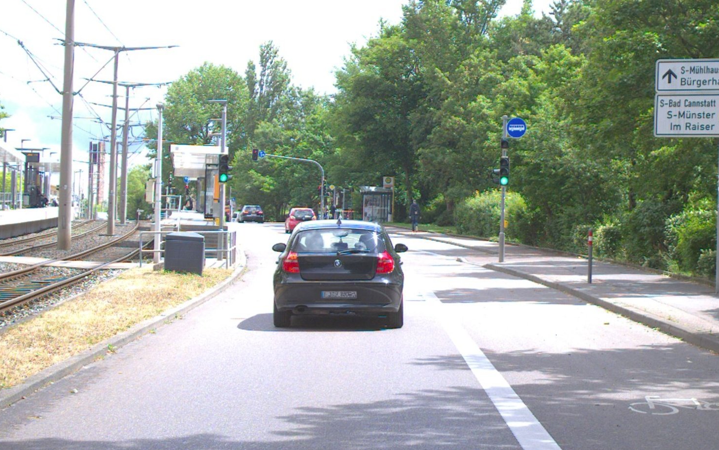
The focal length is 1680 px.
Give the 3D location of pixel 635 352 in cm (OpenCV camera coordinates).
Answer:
(313, 143, 1901)

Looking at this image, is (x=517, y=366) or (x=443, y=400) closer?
(x=443, y=400)

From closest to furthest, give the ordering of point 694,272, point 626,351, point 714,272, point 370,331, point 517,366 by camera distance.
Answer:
point 517,366 < point 626,351 < point 370,331 < point 714,272 < point 694,272

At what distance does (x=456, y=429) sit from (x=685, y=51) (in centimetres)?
2321

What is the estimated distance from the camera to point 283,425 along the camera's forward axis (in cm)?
1208

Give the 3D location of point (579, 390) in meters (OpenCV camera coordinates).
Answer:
(1.93, 1.44, 14.73)

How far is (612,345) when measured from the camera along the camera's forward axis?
1974 centimetres

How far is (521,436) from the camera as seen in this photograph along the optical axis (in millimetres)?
11538

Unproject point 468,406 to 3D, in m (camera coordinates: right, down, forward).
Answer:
(0.87, 1.44, 13.37)

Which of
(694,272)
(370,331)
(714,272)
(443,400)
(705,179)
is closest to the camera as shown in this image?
(443,400)

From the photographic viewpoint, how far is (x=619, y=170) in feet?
149

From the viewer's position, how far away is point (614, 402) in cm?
1382

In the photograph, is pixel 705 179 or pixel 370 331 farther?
pixel 705 179

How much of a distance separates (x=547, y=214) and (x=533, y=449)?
2290 inches

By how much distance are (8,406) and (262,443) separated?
245 centimetres

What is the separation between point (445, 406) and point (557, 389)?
5.70 ft

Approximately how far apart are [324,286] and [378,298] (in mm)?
695

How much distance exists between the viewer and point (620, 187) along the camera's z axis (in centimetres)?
5424

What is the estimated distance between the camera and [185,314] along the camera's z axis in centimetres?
2353

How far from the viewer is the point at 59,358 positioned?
15796 mm

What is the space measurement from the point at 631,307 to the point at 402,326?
567cm

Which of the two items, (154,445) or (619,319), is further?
(619,319)

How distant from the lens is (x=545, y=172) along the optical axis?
191 feet
